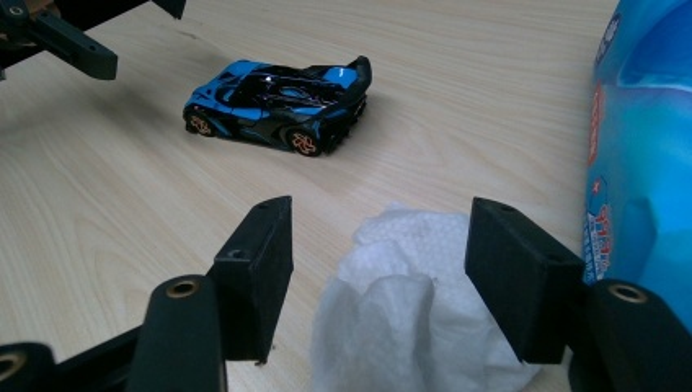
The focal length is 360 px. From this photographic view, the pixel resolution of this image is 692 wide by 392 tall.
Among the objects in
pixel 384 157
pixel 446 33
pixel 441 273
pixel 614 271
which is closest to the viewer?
pixel 614 271

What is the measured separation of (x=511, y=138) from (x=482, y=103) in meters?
0.038

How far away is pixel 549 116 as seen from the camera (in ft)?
0.704

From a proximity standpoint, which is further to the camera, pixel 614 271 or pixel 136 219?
pixel 136 219

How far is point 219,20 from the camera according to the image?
42.0cm

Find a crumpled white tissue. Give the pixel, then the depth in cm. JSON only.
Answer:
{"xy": [392, 312], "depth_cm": 9.6}

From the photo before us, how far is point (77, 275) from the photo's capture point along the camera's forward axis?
7.83 inches

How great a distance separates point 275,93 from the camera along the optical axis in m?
0.236

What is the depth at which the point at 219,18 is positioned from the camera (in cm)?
42.2

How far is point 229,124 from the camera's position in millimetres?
242

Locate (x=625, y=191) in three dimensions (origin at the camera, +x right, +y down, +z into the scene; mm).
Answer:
(91, -1, 115)

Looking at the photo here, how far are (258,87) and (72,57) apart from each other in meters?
0.107

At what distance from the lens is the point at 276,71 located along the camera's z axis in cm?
25.3

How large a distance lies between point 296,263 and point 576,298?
132 millimetres

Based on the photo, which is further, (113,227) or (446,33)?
(446,33)

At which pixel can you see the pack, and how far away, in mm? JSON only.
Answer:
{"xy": [645, 164], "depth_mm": 111}

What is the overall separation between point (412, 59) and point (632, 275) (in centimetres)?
22.6

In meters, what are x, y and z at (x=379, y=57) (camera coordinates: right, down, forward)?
(0.028, -0.115, 0.296)

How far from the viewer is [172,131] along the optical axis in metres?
0.278
